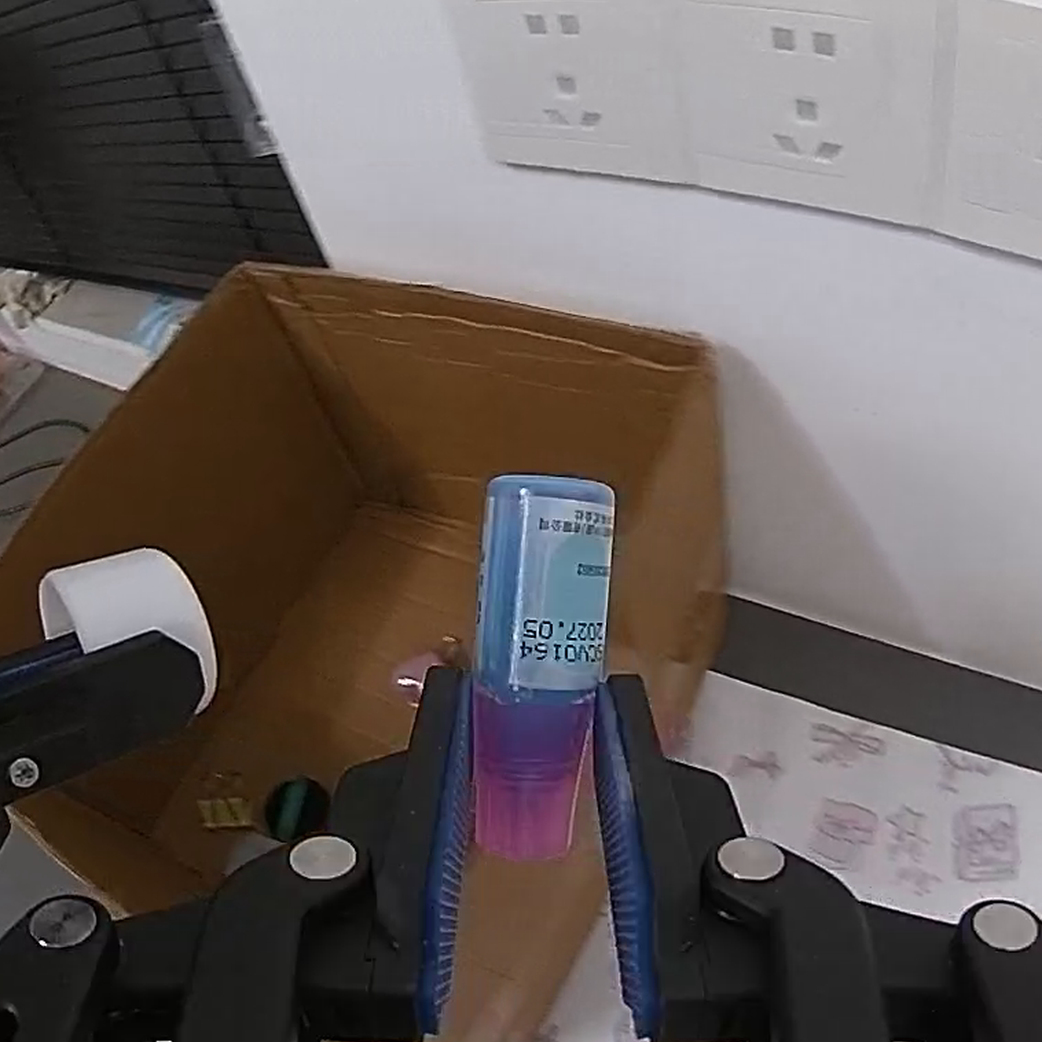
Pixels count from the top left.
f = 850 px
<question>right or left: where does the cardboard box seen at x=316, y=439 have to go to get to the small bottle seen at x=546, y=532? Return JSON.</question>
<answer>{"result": "right"}</answer>
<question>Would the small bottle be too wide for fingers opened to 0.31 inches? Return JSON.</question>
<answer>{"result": true}</answer>
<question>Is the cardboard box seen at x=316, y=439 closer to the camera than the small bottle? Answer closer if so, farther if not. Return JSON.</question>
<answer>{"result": "farther"}</answer>
